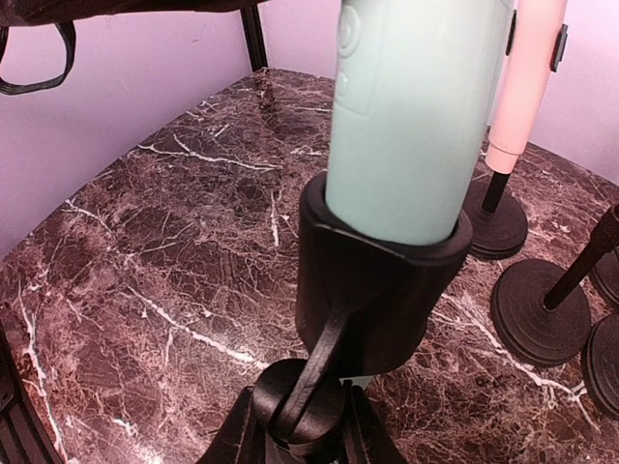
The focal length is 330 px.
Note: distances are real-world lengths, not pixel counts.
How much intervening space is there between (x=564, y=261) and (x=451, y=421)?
22.6 cm

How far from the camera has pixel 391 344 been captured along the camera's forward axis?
78 mm

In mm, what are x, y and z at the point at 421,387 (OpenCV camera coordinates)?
(98, 126, 238)

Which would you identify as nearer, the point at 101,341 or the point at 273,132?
the point at 101,341

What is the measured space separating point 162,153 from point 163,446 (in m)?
0.43

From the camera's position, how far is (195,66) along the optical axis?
0.61 meters

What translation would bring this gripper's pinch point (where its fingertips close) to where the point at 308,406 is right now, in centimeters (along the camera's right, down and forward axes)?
(0.1, -1.1, -2.3)

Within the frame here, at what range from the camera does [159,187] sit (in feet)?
1.45

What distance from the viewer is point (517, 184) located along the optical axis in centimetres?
37.4

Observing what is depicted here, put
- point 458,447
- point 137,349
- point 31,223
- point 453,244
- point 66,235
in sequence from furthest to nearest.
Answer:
point 31,223 → point 66,235 → point 137,349 → point 458,447 → point 453,244

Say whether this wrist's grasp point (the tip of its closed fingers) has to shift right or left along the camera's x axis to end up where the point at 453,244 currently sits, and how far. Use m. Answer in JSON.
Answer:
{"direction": "right", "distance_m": 0.032}

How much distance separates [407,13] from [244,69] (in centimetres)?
77.6

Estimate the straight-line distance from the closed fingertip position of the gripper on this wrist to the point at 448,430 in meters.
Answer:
0.19

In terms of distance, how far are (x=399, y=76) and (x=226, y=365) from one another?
0.899ft

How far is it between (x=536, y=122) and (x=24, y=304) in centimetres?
81.4

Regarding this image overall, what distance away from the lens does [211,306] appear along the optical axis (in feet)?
1.01

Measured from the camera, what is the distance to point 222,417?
0.24 meters

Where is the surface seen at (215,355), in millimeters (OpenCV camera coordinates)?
(-76, 109, 275)

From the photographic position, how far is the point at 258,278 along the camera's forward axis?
12.84 inches

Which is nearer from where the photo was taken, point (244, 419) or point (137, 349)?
point (244, 419)

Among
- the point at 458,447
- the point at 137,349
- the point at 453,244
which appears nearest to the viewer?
the point at 453,244

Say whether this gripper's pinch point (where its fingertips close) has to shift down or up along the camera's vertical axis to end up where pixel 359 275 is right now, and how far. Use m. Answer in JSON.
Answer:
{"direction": "up", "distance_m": 0.043}

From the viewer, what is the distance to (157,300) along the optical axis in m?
0.32

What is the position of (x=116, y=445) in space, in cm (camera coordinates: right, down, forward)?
(-16.2, 18.8, 22.0)

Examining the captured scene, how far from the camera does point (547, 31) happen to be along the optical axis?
14.3 cm

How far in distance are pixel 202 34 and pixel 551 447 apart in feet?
2.71

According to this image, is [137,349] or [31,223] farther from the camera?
[31,223]
